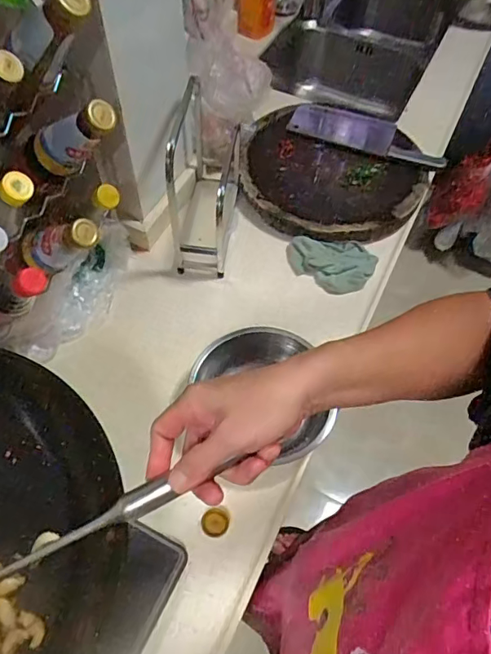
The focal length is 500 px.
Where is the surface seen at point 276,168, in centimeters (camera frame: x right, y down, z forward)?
(6.1, -30.7, 95.9)

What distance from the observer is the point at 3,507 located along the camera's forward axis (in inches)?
22.42

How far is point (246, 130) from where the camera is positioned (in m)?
0.985

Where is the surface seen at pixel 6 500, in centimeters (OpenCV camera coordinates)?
(-27.6, 20.0, 57.1)

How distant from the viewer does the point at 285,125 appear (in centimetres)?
103.9

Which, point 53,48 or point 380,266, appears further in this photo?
point 380,266

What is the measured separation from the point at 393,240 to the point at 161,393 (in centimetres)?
48.8

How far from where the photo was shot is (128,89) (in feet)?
3.604

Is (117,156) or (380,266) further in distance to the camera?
(380,266)

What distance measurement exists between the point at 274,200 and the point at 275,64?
86.3cm

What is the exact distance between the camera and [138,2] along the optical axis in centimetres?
88.2

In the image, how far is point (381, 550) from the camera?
0.360 meters

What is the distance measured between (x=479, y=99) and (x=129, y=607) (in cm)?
139.8

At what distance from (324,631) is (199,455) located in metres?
0.174

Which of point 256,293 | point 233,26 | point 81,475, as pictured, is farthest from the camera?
point 233,26

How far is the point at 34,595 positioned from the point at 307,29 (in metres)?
1.555

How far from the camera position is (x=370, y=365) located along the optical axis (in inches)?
15.68

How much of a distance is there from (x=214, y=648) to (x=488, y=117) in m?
1.437

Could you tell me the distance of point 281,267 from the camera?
87.3 cm

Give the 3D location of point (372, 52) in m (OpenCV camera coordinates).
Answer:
(0.411, -0.889, 1.603)

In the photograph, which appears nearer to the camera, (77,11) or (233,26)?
(77,11)

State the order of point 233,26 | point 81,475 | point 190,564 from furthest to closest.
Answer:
point 233,26, point 190,564, point 81,475

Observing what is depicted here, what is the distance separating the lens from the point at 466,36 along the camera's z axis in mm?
1352
